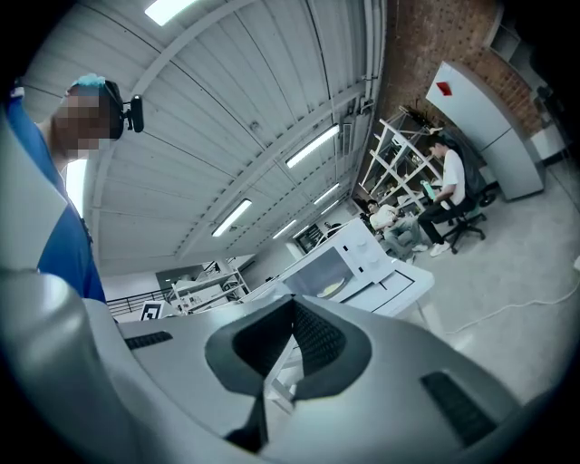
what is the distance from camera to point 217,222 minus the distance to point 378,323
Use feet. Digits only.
9.0

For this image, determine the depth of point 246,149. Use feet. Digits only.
6.3

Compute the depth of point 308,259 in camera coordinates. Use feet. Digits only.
1.8

